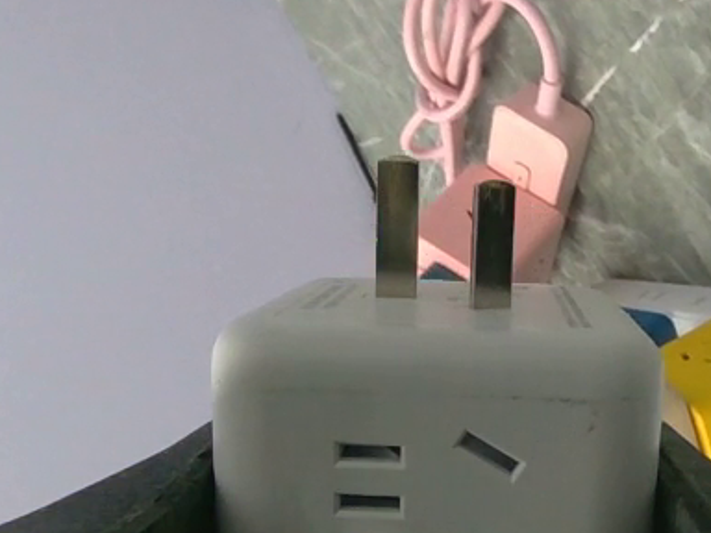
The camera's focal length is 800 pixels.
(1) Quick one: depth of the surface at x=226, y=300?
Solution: Around 679mm.
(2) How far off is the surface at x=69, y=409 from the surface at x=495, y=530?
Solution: approx 594mm
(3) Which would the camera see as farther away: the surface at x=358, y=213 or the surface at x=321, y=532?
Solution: The surface at x=358, y=213 lies farther out.
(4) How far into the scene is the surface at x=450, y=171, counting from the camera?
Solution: Roughly 485mm from the viewpoint.
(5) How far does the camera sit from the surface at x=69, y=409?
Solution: Roughly 637mm.
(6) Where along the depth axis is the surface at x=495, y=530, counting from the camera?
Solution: It's about 95mm away.
